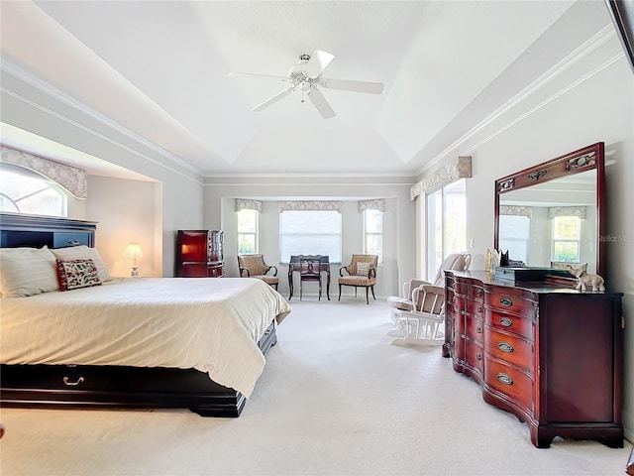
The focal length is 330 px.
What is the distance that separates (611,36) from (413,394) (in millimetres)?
2811

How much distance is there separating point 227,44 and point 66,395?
324cm

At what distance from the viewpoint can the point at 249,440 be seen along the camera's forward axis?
6.61 ft

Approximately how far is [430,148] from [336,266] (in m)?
3.60

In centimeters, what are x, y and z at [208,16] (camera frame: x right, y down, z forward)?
(-90, -185, 273)

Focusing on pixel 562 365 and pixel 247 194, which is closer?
pixel 562 365

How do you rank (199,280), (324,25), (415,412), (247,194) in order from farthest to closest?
(247,194) → (199,280) → (324,25) → (415,412)

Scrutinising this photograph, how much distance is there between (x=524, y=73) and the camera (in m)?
2.66

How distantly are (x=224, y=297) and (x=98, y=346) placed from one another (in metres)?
0.92

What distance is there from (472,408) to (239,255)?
546cm

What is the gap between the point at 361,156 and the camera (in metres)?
6.05

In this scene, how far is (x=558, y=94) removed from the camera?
2578 millimetres

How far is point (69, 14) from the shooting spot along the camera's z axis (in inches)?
86.4

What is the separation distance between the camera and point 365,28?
287 cm

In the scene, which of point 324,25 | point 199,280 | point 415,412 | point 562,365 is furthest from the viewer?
point 199,280

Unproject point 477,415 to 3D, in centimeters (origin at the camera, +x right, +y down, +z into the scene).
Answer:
(114, 125, 232)

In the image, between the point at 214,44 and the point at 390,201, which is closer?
the point at 214,44

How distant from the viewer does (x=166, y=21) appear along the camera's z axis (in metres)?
2.67

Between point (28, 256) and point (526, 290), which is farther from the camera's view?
point (28, 256)

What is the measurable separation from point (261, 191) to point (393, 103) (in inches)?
134

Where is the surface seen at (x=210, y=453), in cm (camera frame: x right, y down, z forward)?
(-62, 124, 189)

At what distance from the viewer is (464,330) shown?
3018 mm

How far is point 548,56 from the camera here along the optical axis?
7.89 ft
